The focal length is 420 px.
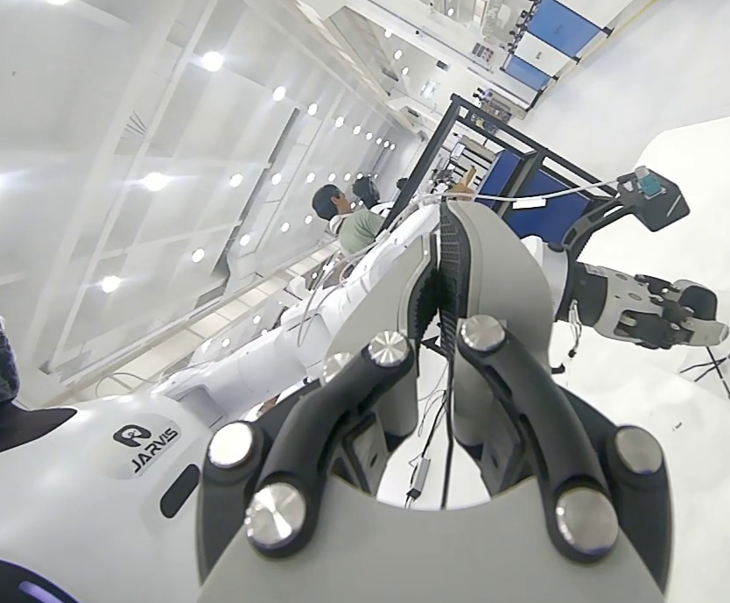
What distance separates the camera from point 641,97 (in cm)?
265.3

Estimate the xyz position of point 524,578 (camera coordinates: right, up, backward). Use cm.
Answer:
(2.1, -3.7, -5.8)

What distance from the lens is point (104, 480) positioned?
0.453m

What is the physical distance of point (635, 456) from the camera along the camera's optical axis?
0.067 metres

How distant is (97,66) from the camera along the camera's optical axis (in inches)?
124.06

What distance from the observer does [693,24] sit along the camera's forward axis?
7.505 ft

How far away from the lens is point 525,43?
4985mm

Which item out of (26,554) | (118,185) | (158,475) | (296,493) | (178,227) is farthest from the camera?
(178,227)

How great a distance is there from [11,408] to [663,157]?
1010mm

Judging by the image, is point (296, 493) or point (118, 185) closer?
point (296, 493)

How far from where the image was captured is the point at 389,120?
6.014 metres

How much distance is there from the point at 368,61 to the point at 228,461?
6.679 meters

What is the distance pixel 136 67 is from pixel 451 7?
15.407ft

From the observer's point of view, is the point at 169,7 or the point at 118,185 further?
the point at 118,185

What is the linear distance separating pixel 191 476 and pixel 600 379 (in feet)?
1.698

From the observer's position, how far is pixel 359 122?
611.6 cm

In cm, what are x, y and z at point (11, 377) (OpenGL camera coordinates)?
(-41.6, -8.9, -53.9)

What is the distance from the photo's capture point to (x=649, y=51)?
9.569 feet

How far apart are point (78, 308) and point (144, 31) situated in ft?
9.315

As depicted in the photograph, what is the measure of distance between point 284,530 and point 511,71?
668.6 centimetres

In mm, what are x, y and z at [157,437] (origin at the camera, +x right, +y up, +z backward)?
(-227, -149, -516)

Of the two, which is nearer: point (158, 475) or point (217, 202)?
point (158, 475)

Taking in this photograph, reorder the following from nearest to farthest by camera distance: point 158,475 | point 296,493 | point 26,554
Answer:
point 296,493, point 26,554, point 158,475
